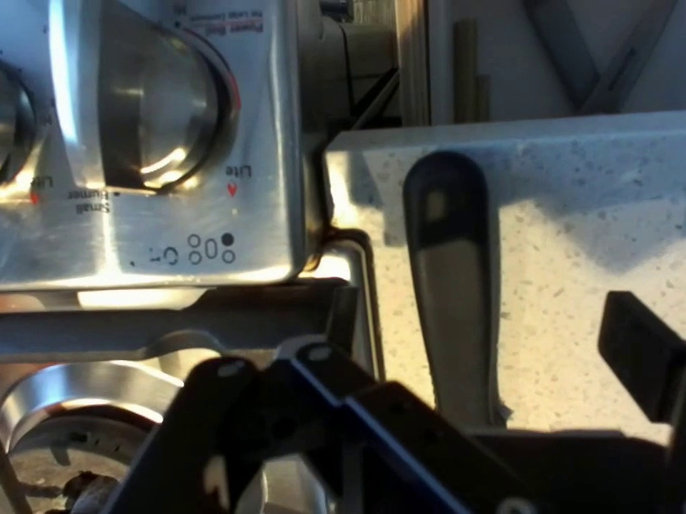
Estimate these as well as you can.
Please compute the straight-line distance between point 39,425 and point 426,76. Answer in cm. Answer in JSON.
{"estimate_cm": 26.6}

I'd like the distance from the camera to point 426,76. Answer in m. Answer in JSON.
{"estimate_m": 0.263}

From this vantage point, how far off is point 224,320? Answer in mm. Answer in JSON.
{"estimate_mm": 187}

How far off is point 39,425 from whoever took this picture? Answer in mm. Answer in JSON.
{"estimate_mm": 280}

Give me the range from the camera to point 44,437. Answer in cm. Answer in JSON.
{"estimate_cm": 27.0}

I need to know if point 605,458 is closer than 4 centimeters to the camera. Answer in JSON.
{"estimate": false}

